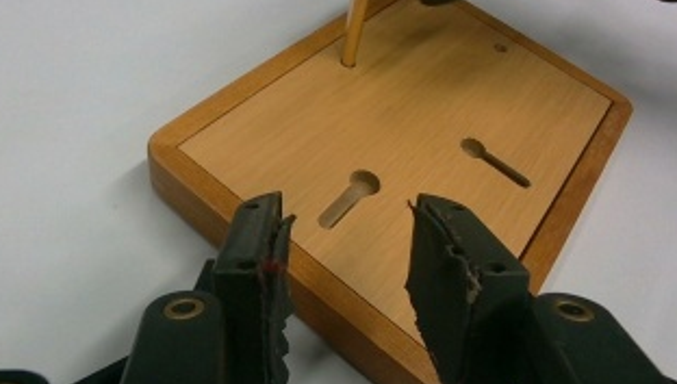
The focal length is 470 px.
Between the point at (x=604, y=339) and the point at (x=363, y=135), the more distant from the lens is the point at (x=363, y=135).
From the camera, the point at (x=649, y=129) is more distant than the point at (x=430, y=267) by 16 cm.
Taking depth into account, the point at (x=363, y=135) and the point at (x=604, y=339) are 11 cm apart.
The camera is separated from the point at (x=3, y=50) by 18 cm.
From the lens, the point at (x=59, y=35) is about 19 cm away.
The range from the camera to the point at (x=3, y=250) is 13 cm.
